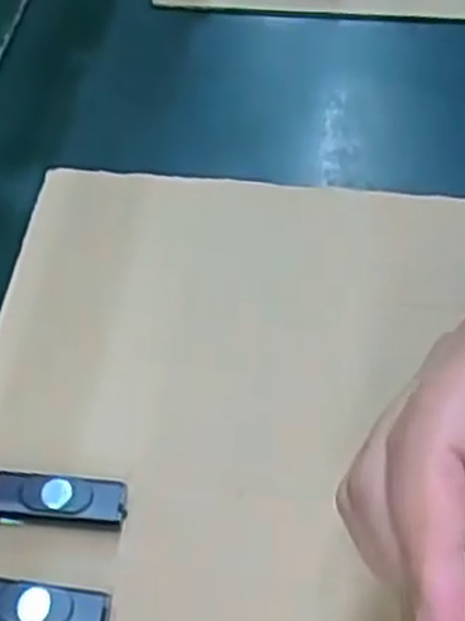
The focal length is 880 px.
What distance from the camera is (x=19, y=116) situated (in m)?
0.42

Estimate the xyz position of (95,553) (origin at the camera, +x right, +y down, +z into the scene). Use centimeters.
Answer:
(-4.6, 8.0, 30.2)

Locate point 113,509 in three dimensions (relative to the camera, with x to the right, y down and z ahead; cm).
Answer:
(-4.0, 6.6, 30.2)

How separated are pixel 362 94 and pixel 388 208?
7.5cm

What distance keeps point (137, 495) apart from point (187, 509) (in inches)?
0.72

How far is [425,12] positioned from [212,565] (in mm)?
316

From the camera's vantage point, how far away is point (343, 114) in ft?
1.41

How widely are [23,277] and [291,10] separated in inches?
8.63

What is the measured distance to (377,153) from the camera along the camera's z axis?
1.370 feet

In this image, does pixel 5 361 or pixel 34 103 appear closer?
pixel 5 361

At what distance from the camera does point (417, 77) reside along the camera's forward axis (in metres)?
0.44

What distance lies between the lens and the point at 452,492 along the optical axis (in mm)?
192

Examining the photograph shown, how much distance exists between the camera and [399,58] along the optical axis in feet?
1.48

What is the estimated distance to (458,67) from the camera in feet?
1.47

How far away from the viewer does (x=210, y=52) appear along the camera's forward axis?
46.2 cm

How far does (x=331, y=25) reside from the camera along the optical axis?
18.14 inches

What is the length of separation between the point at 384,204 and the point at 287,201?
44 mm

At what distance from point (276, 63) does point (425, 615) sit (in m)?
0.33

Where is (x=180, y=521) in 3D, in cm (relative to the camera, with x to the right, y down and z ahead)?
(-1.8, 7.1, 30.8)
